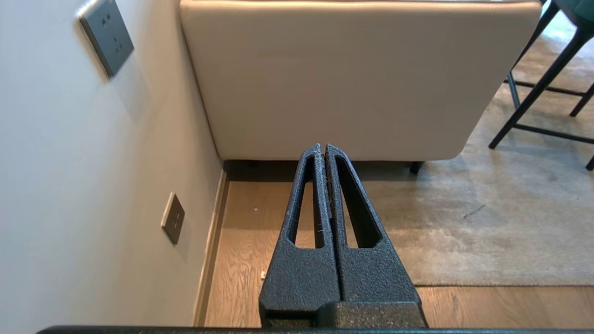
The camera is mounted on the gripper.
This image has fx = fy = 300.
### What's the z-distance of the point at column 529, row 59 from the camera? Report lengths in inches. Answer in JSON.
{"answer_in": 70}

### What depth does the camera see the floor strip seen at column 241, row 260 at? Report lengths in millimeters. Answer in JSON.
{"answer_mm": 979}

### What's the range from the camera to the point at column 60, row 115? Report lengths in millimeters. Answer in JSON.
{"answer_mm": 337}

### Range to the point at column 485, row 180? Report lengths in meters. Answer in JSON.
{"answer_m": 1.19}

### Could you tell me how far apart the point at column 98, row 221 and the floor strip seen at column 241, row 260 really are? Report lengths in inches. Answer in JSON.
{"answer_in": 25}

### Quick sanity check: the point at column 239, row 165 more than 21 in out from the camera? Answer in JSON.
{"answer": true}

